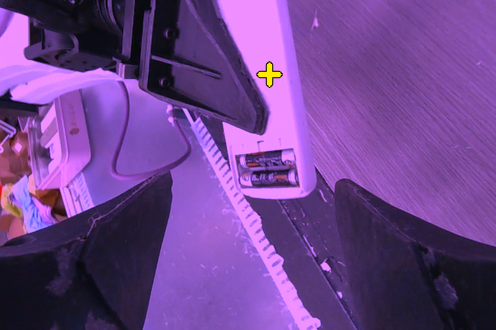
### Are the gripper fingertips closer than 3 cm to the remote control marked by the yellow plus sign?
no

